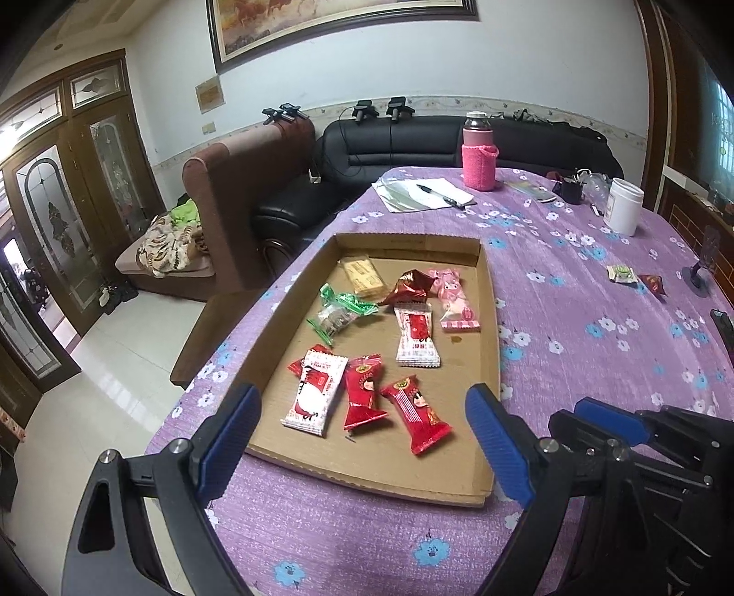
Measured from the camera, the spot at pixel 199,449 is 6.6 centimetres away.
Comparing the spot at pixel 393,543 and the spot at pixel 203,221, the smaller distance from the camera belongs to the spot at pixel 393,543.
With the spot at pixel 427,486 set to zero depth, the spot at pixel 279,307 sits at 11.2 centimetres.
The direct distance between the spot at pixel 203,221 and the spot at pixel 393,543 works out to 143.5 centimetres.
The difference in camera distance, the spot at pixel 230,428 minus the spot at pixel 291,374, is -17.6 centimetres.
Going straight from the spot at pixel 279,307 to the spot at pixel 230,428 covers 20.8 centimetres.
